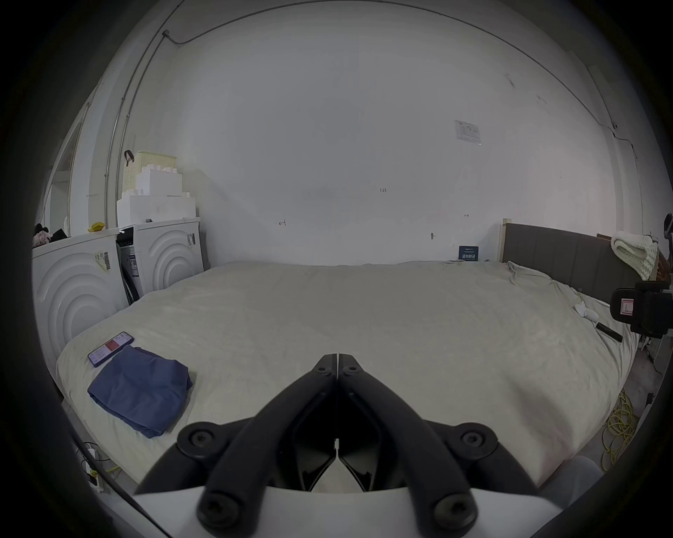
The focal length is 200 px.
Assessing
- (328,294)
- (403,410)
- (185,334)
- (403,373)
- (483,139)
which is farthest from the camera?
(483,139)

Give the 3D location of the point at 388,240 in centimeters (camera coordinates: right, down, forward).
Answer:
(33.0, -18.6, 122.7)

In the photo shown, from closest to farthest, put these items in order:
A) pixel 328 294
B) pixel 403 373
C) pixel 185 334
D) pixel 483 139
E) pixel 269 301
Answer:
pixel 403 373, pixel 185 334, pixel 269 301, pixel 328 294, pixel 483 139

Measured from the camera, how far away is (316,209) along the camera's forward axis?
1.20m

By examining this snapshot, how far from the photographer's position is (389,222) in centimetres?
120.0

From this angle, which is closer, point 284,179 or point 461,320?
point 461,320

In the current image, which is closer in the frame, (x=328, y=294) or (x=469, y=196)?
(x=328, y=294)

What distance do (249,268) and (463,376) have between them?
109.6 cm

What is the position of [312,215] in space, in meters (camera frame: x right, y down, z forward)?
(-0.152, -0.338, 1.212)

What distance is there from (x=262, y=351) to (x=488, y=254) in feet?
5.11

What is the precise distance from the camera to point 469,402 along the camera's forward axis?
0.767 ft

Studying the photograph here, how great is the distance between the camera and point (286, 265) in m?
1.17

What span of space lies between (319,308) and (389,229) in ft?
2.67

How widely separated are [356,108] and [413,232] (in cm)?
91.8

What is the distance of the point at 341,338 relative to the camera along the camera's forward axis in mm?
444

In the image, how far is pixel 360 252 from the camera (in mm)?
1253

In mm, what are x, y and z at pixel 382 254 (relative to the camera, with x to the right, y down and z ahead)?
(292, -96, 1251)

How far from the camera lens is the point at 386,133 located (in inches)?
41.50

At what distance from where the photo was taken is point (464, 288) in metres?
0.71

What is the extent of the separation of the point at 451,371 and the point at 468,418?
11.5 centimetres

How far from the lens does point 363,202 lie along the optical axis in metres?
1.18

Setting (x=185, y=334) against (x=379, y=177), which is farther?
(x=379, y=177)

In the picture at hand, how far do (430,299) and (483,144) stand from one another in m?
1.32
